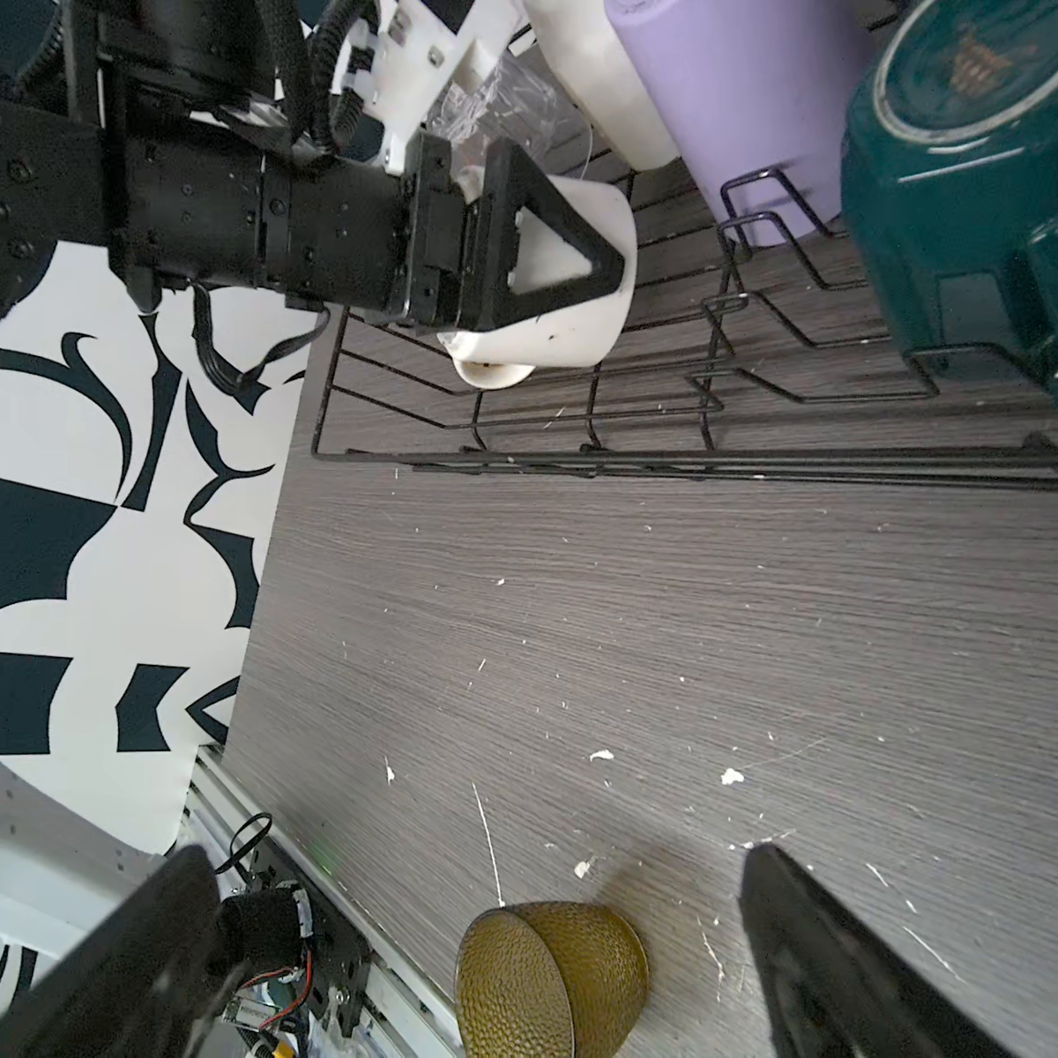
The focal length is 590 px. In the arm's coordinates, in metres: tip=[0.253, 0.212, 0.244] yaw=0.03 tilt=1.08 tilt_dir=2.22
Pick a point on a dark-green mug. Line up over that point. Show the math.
Dark-green mug: at (1015, 112)
Spot straight below the gripper: (901, 808)
Gap right in the picture: about 0.088 m
Gap up in the picture: about 0.151 m
Picture right, in the arm's axes = (cos(yaw), sin(yaw)) = (cos(0.03), sin(0.03)) = (1.000, 0.030)
Picture up, in the arm's axes = (-sin(yaw), cos(yaw)) = (-0.030, 1.000)
Move = gap right * picture right + gap up * picture up = 0.088 * (1.000, 0.030) + 0.151 * (-0.030, 1.000) = (0.083, 0.154) m
Goal = tip + move = (0.253, 0.212) + (0.083, 0.154) = (0.336, 0.366) m
Distance to move = sqrt(0.083^2 + 0.154^2) = 0.175 m
Lined up before the move (within 0.02 m)? 0.175 >= 0.02, so no
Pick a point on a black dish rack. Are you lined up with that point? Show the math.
Black dish rack: at (756, 380)
Spot straight below the gripper: (901, 808)
Gap right in the picture: about -0.019 m
Gap up in the picture: about 0.185 m
Picture right, in the arm's axes = (cos(yaw), sin(yaw)) = (cos(0.03), sin(0.03)) = (1.000, 0.030)
Picture up, in the arm's axes = (-sin(yaw), cos(yaw)) = (-0.030, 1.000)
Move = gap right * picture right + gap up * picture up = -0.019 * (1.000, 0.030) + 0.185 * (-0.030, 1.000) = (-0.025, 0.184) m
Goal = tip + move = (0.253, 0.212) + (-0.025, 0.184) = (0.228, 0.396) m
Distance to move = sqrt((-0.025)^2 + 0.184^2) = 0.186 m
Lined up (within 0.02 m)? 0.186 >= 0.02, so no
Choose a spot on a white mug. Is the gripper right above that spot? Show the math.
White mug: at (568, 336)
Spot straight below the gripper: (901, 808)
Gap right in the picture: about -0.073 m
Gap up in the picture: about 0.195 m
Picture right, in the arm's axes = (cos(yaw), sin(yaw)) = (cos(0.03), sin(0.03)) = (1.000, 0.030)
Picture up, in the arm's axes = (-sin(yaw), cos(yaw)) = (-0.030, 1.000)
Move = gap right * picture right + gap up * picture up = -0.073 * (1.000, 0.030) + 0.195 * (-0.030, 1.000) = (-0.079, 0.193) m
Goal = tip + move = (0.253, 0.212) + (-0.079, 0.193) = (0.174, 0.405) m
Distance to move = sqrt((-0.079)^2 + 0.193^2) = 0.209 m
Lined up (within 0.02 m)? 0.209 >= 0.02, so no
